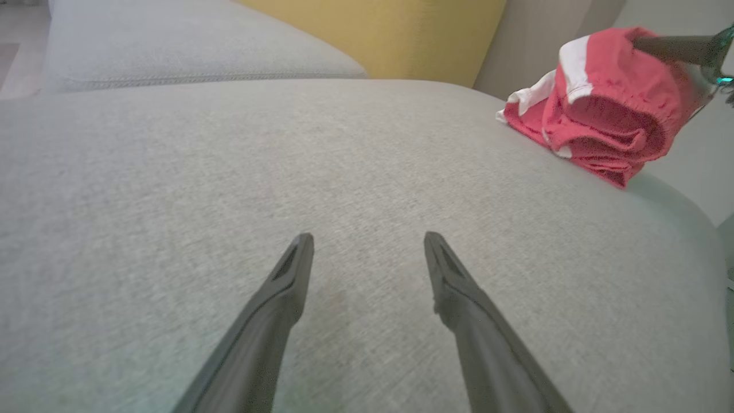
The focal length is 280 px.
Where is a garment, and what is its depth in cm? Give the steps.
Location: (605, 110)
Opposite edges: (559, 59), (653, 159)
Span in the image = √((653 - 559)² + (159 - 59)²) = 137 px
Real span ≈ 14.2 cm
Depth = focal length × real span / span in the image = 280 × 14.2 / 137 = 29.0 cm
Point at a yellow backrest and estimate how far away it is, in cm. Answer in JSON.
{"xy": [414, 39], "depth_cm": 60.3}
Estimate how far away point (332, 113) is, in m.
0.242
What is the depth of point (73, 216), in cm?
11.2
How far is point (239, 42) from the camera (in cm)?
49.6
